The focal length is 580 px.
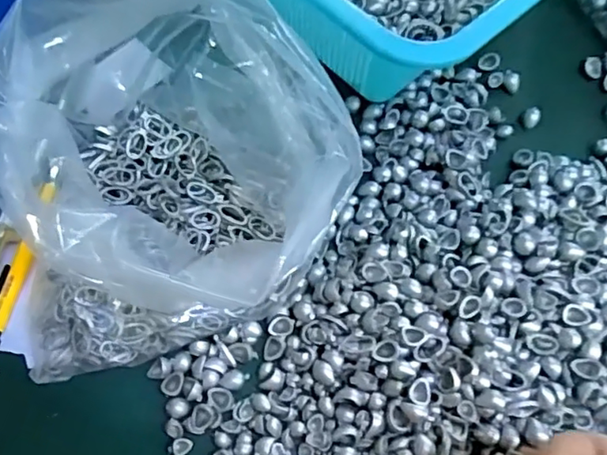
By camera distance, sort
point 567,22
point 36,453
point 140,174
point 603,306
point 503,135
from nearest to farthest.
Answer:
point 36,453
point 140,174
point 603,306
point 503,135
point 567,22

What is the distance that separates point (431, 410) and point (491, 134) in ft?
0.545

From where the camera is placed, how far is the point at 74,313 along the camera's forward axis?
254mm

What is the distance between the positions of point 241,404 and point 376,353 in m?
0.067

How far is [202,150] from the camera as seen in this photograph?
0.947 feet

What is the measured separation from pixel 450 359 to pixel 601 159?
16.2cm

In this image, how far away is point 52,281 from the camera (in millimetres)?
256

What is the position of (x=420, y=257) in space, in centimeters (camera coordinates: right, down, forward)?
(5.7, 1.7, 30.6)

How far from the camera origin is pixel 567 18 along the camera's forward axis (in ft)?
1.338

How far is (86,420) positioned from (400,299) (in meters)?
0.158

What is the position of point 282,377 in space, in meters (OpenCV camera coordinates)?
(-0.011, 0.071, 0.268)

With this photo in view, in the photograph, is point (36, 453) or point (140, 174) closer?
point (36, 453)

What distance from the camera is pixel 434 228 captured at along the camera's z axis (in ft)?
1.034

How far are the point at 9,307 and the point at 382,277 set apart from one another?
182 millimetres

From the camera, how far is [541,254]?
308 mm

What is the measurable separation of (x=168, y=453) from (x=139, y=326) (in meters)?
0.059

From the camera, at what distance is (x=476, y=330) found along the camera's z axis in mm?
276

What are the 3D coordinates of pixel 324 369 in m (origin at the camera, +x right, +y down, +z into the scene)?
(0.008, 0.067, 0.270)

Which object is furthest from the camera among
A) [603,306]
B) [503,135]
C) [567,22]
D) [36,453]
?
[567,22]

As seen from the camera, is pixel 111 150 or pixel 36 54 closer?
pixel 36 54

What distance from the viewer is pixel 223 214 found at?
279 mm

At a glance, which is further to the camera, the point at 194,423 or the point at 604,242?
the point at 604,242

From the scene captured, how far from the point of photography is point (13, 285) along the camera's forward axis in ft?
0.854
